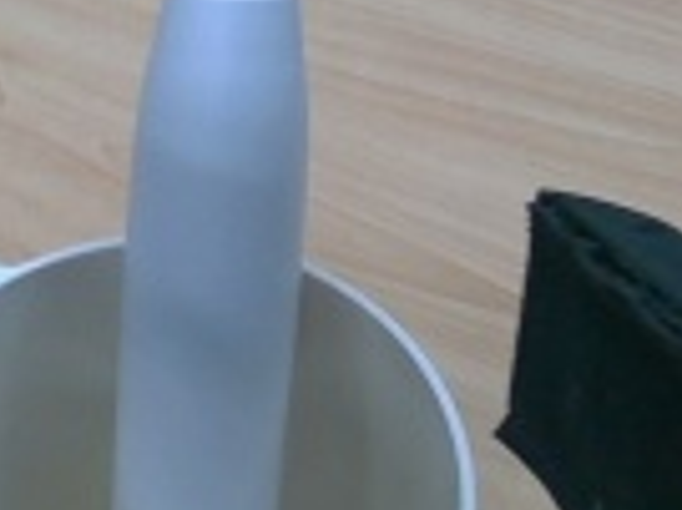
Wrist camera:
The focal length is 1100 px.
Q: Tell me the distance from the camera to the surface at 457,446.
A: Roughly 14.7 centimetres
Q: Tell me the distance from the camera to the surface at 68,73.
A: Roughly 33.8 centimetres
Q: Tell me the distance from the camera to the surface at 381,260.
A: Roughly 29.9 centimetres
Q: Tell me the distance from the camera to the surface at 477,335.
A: Roughly 28.5 centimetres
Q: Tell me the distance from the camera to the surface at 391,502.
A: Roughly 16.7 centimetres
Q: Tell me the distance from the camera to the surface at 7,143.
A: Roughly 31.2 centimetres
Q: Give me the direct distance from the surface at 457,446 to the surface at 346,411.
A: Roughly 2.8 centimetres
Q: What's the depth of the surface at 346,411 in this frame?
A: Roughly 17.2 centimetres
